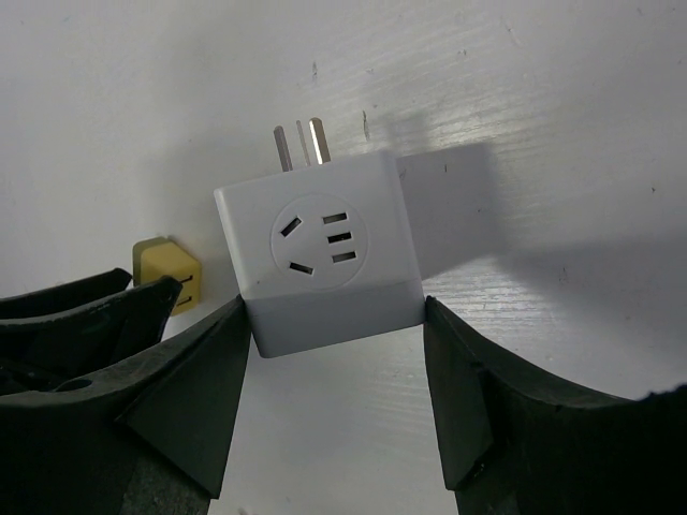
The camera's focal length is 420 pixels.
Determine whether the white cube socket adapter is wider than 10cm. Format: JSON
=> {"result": false}
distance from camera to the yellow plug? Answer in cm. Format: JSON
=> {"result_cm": 28.3}
